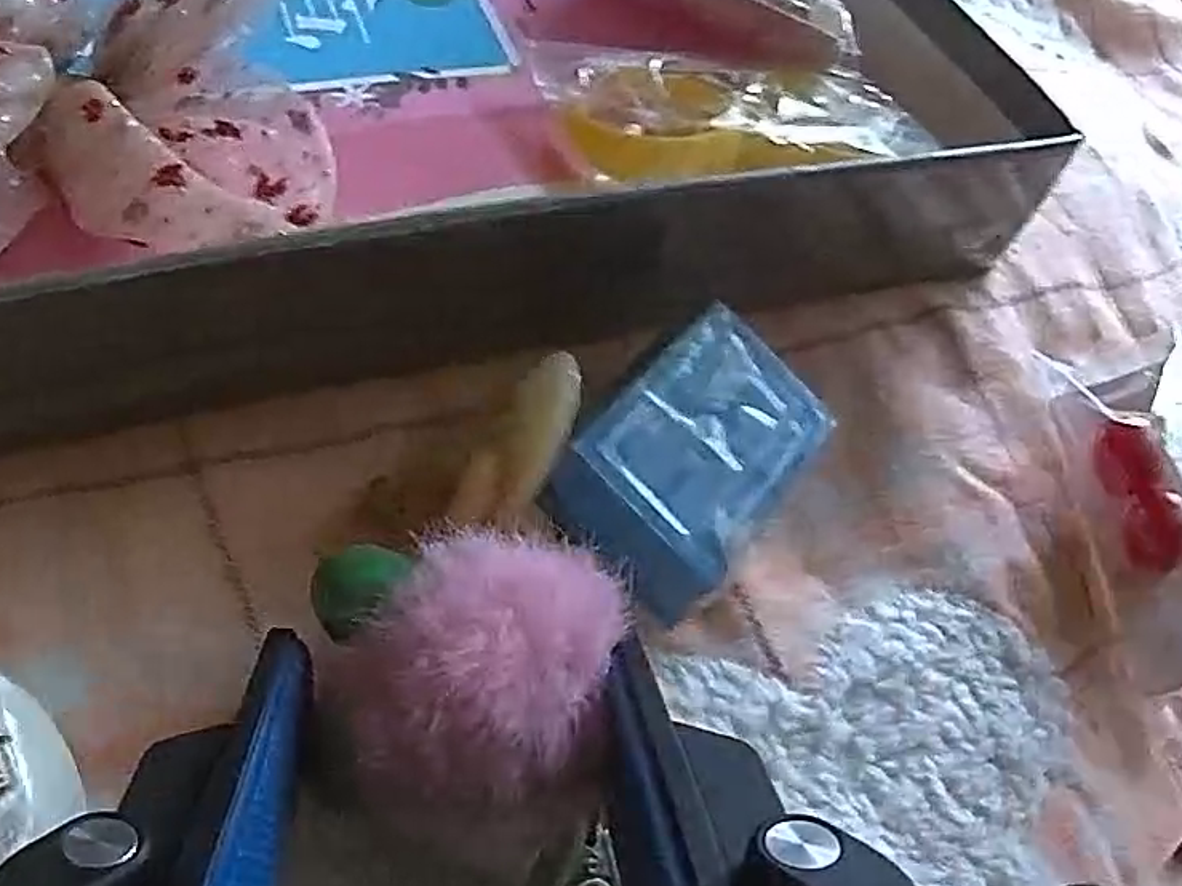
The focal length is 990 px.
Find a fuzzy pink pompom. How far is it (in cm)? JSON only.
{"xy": [467, 706], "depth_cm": 10.4}
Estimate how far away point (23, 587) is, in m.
0.127
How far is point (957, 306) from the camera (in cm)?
19.5
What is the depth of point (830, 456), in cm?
17.0
